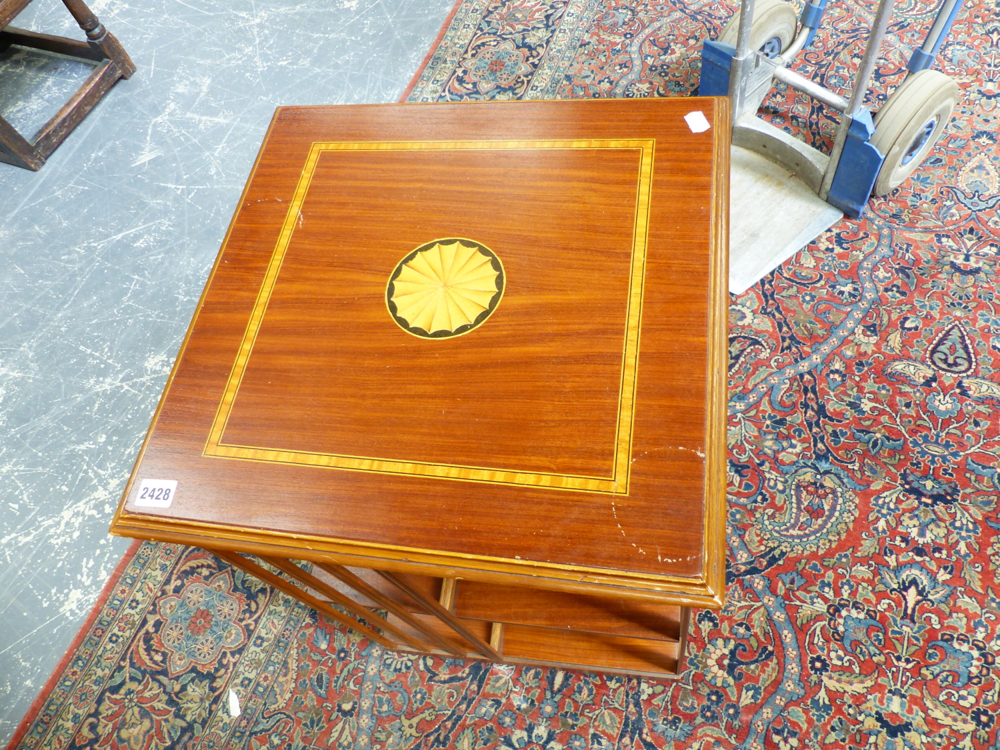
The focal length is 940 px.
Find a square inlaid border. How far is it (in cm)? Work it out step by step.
Location: (426, 467)
Endpoints: (222, 399), (642, 291)
Apparent size = √((642 − 222)² + (399 − 291)²) = 434 px
Real size ≈ 31.9 cm
Distance from the camera = focal length × real size / apparent size = 940 × 31.9 / 434 = 69.1 cm
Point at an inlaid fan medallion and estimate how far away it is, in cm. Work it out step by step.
Location: (445, 288)
Endpoints: (389, 310), (502, 265)
Apparent size = √((502 − 389)² + (310 − 265)²) = 122 px
Real size ≈ 9.6 cm
Distance from the camera = focal length × real size / apparent size = 940 × 9.6 / 122 = 74.0 cm
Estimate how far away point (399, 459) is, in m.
0.674
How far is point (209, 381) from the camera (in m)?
0.731
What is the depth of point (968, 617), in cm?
86.3
